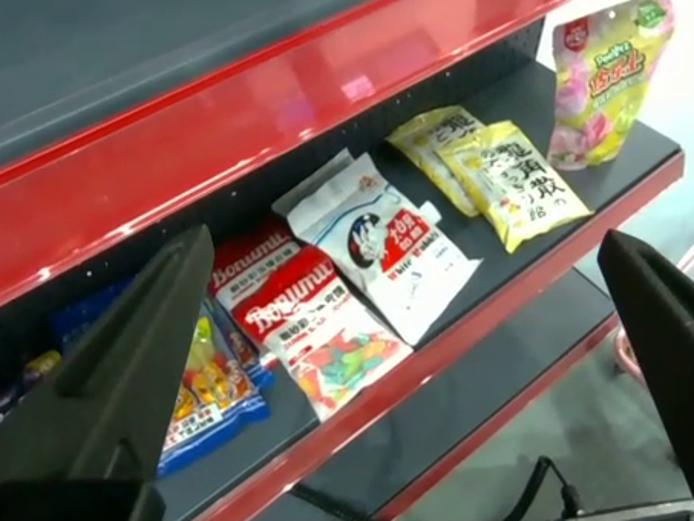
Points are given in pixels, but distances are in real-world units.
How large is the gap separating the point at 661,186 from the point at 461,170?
0.986 feet

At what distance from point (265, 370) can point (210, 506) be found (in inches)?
5.61

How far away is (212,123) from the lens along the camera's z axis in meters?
0.198

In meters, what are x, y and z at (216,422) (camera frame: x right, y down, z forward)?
(-0.130, 0.164, 0.512)

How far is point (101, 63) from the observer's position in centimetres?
20.1

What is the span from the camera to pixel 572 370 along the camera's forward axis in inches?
40.60

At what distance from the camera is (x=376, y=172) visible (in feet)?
2.145

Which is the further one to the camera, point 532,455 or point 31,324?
point 532,455

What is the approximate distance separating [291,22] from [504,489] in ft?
3.141

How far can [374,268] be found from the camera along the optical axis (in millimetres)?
585

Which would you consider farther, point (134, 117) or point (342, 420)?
point (342, 420)

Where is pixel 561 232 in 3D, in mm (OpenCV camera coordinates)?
(279, -36, 634)

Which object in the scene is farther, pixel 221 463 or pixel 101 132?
pixel 221 463

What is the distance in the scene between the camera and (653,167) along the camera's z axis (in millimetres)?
684

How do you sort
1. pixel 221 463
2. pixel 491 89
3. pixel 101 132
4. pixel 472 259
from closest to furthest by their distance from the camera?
pixel 101 132, pixel 221 463, pixel 472 259, pixel 491 89

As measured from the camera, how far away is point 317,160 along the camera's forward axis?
2.316 ft

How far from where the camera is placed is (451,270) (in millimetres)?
598

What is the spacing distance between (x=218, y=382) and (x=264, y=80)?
401 millimetres

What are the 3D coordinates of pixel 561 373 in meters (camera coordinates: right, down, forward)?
(0.429, 0.225, 0.969)

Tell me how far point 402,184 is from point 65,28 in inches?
20.39

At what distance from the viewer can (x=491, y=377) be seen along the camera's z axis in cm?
93.9

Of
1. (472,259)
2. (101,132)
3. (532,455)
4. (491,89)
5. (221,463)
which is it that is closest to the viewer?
(101,132)

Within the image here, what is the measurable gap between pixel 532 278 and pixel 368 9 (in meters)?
0.491
